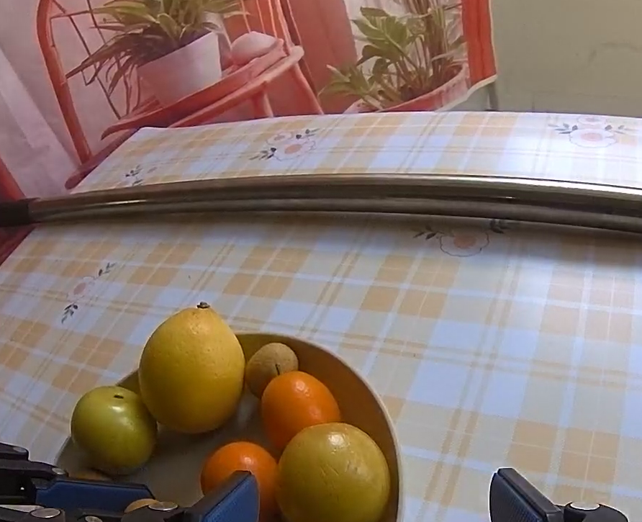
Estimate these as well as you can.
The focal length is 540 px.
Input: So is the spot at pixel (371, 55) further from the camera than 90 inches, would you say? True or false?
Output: false
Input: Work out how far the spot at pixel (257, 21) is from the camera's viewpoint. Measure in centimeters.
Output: It's roughly 86.3 centimeters from the lens.
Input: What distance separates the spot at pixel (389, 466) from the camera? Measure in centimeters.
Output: Roughly 20.4 centimeters from the viewpoint.
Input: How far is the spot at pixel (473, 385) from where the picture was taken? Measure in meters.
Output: Maybe 0.251 meters.
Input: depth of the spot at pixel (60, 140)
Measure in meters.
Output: The camera is 0.759 meters from the spot at pixel (60, 140).
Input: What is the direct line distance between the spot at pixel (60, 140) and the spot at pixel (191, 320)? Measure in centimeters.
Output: ~64.7 centimeters
